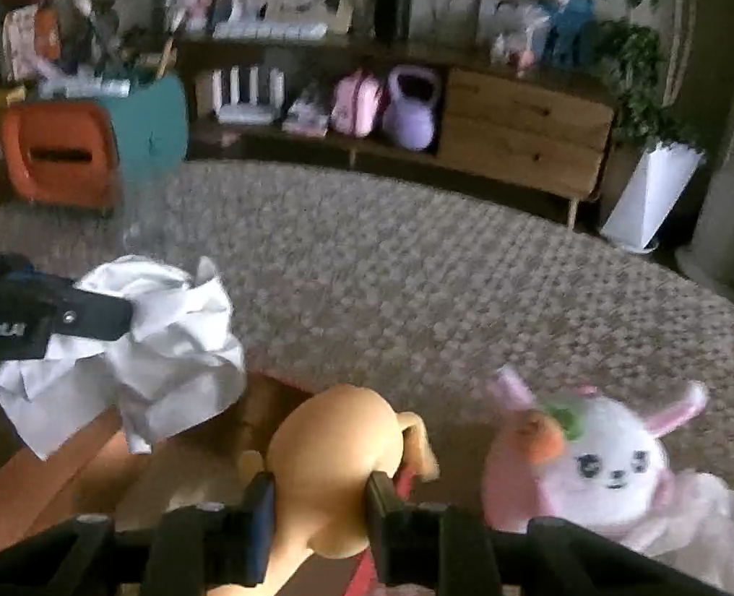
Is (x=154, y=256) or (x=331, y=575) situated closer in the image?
(x=331, y=575)

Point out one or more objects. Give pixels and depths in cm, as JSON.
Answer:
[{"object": "orange soft toy", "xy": [336, 451], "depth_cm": 14.2}]

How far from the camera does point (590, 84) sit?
1505 millimetres

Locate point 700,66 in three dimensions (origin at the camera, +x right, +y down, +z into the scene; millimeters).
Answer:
(1039, -747, 1329)

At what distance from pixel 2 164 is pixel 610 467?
8.118 ft

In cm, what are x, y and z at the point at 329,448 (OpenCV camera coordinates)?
(-1.0, 4.1, 14.3)

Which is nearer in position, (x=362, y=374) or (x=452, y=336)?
(x=362, y=374)

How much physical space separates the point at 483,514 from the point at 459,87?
55.53 inches

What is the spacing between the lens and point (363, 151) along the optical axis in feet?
6.014

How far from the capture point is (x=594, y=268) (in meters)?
0.551

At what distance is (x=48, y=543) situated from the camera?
72 mm

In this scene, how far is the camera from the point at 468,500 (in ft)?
1.003

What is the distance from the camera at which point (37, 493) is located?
0.774 feet

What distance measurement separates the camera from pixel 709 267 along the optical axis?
149.8cm

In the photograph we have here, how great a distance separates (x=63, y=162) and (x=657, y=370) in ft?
2.050

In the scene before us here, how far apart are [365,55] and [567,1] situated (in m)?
0.676

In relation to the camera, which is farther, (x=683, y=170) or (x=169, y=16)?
(x=169, y=16)

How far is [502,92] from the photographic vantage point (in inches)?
57.00
